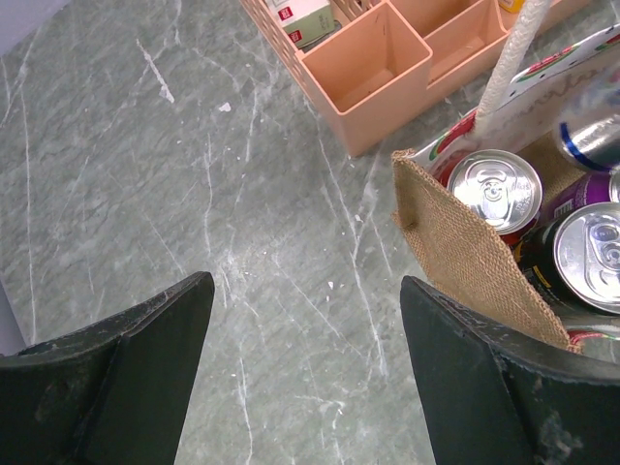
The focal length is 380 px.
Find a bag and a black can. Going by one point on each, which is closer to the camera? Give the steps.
Bag: pixel (468, 262), depth ≈ 22.9 cm
Black can: pixel (573, 247), depth ≈ 18.5 cm
Depths: 18.5 < 22.9
Closer: black can
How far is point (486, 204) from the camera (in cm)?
22.6
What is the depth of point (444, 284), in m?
0.300
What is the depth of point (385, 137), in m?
0.365
